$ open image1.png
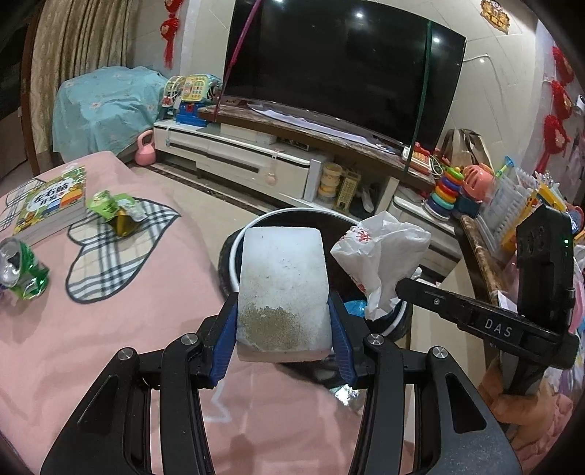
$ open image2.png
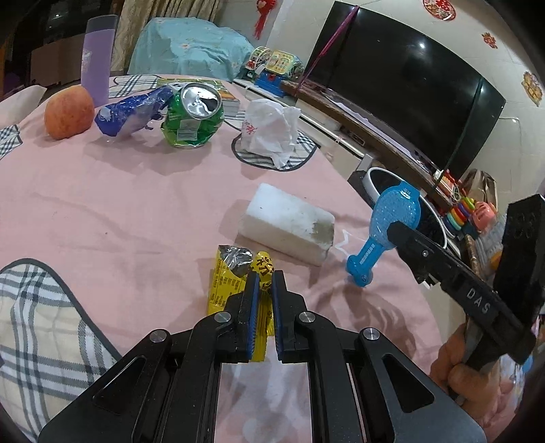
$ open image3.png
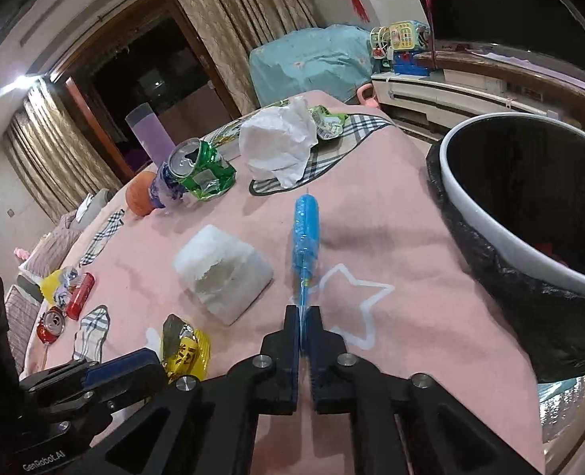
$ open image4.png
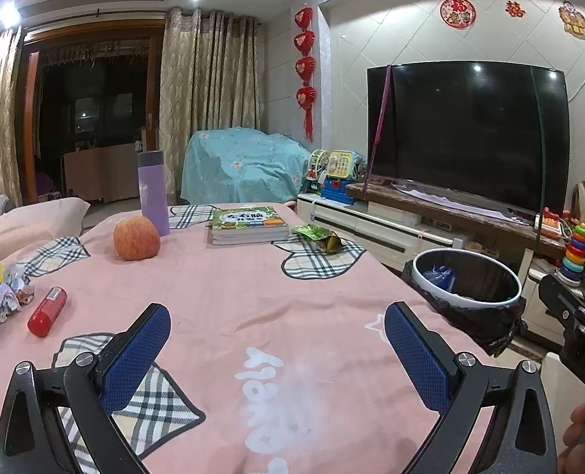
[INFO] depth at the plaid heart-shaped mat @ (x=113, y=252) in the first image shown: 22.5 centimetres
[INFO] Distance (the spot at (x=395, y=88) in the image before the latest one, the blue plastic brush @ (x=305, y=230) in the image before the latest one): 147.3 centimetres
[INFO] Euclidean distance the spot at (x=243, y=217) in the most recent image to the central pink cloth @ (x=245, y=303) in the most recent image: 31.0 centimetres
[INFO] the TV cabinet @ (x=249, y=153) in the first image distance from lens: 106.6 centimetres
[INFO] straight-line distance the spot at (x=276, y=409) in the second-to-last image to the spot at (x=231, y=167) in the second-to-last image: 28.6 centimetres
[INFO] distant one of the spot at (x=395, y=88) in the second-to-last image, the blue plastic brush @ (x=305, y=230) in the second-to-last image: The spot at (x=395, y=88) in the second-to-last image
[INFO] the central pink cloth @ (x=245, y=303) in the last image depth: 32.7 centimetres
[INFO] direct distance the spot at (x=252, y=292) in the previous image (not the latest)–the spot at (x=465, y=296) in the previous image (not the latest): 12.3 centimetres
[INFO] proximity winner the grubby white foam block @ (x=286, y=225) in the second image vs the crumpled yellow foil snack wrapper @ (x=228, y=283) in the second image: The crumpled yellow foil snack wrapper
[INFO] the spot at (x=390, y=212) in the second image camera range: 15.2 centimetres
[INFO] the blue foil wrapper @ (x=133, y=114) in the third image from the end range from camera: 18.2 centimetres
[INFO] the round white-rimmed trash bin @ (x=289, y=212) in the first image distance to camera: 30.1 centimetres
